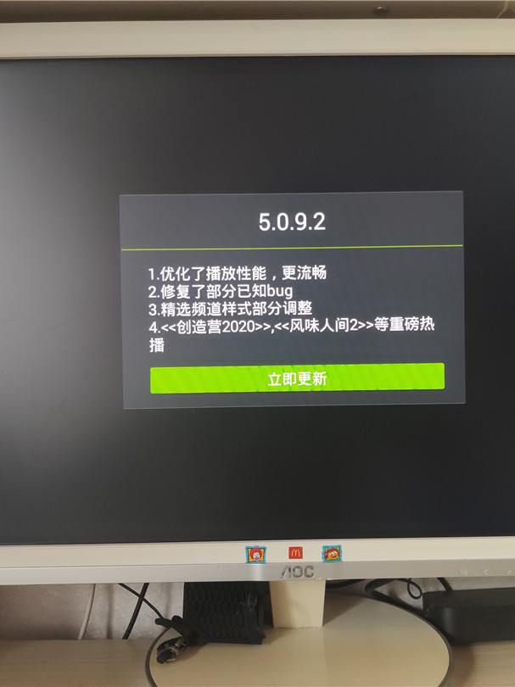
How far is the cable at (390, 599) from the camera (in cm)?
58.7
